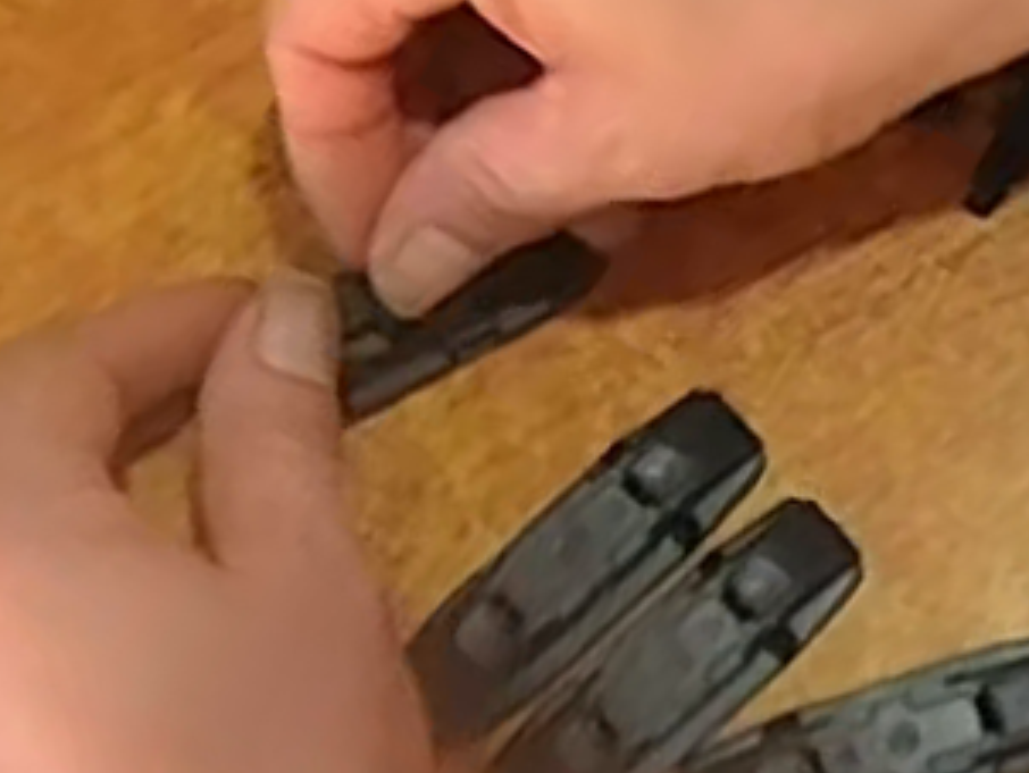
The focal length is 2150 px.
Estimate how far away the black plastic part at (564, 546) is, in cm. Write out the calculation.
Endpoints: (425, 707), (742, 418)
Physical size ≈ 7.3 cm
Apparent size = sqrt((742 - 425)^2 + (707 - 418)^2) = 429 px
Distance from the camera = focal length * physical size / apparent size = 2150 * 7.3 / 429 = 36.6 cm
